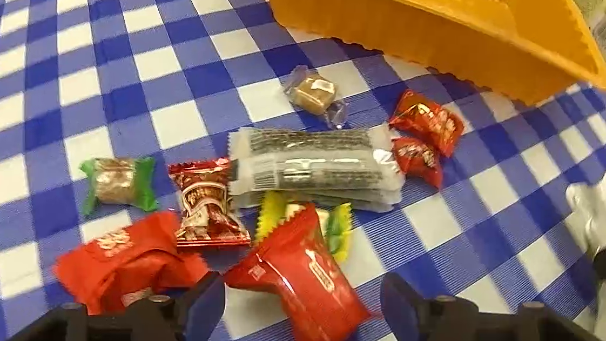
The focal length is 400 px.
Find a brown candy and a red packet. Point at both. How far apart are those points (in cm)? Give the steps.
Brown candy: at (311, 91), depth ≈ 23.7 cm
Red packet: at (309, 288), depth ≈ 15.1 cm
Offset in the image plane ≈ 9.5 cm
Depth offset = 23.7 − 15.1 = 8.6 cm
Straight-line distance = √(offset in the image plane² + depth offset²) = √(9.5² + 8.6²) = 12.8 cm
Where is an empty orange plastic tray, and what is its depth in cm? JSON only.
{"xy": [553, 7], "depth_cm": 29.2}
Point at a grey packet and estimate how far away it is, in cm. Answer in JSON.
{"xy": [315, 164], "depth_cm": 19.9}
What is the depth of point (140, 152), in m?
0.21
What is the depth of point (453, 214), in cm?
22.2
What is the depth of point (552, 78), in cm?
24.3
